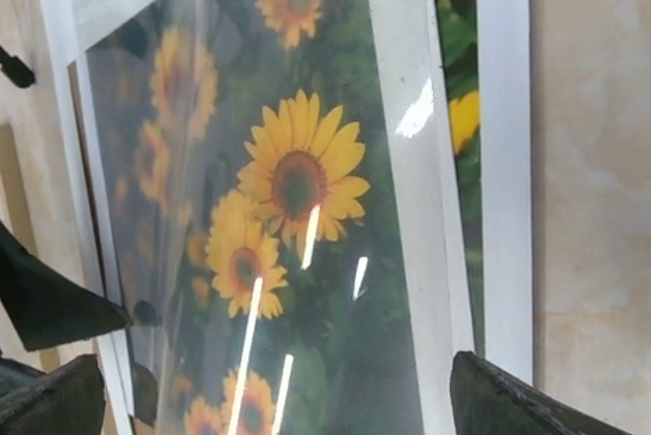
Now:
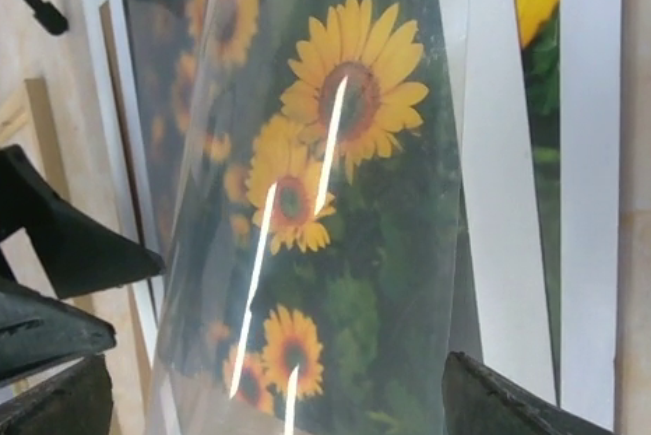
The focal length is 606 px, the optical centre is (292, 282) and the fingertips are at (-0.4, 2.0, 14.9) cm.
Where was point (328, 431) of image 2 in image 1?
out of view
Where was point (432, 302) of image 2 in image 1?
[376, 376]
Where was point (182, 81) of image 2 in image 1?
[145, 147]
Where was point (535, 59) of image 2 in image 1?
[461, 171]
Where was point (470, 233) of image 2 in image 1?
[411, 318]
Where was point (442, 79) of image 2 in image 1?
[383, 177]
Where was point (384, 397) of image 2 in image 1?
out of view
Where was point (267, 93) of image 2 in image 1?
[225, 169]
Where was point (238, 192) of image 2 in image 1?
[198, 256]
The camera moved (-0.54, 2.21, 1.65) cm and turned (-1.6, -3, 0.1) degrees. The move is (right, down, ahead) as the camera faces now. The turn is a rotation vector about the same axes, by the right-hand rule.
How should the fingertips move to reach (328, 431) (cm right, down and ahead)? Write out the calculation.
Same point in image 1: out of view, so can't triangulate
Estimated depth ≈ 27.8 cm
Right of the camera = (x - centre x) * depth / focal length = (328 - 292) * 27.8 / 606 = 1.7 cm
Down from the camera = (y - centre y) * depth / focal length = (431 - 282) * 27.8 / 606 = 6.8 cm
From the fingertips = (right, down, depth) - fingertips = (1.7, 6.8, 27.8) - (-0.4, 2.0, 14.9) = (2.1, 4.8, 12.9) cm
Is that point where the fingertips would close? no
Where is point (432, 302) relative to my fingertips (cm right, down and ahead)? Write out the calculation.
Same point in image 1: (376, 376)
Lens distortion: small
Without the rotation = (376, 376) rotated by (1.6, 3, -0.1) degrees = (408, 359)
Disparity in y = 359 - 302 = 57 px
Pixels from centre = 359 - 282 = 77 px
Depth = (focal length * move down - pixels from centre * move ahead) / disparity = (606 * 2.21 - 77 * 1.65) / 57 = (1339.26 - 127.05) / 57 = 1212.21 / 57 = 21.3 cm
Right of the camera = (x - centre x) * depth / focal length = (432 - 292) * 21.3 / 606 = 4.9 cm
Down from the camera = (y - centre y) * depth / focal length = (302 - 282) * 21.3 / 606 = 0.7 cm
From the fingertips = (right, down, depth) - fingertips = (4.9, 0.7, 21.3) - (-0.4, 2.0, 14.9) = (5.3, -1.3, 6.4) cm
Is that point where the fingertips would close? no
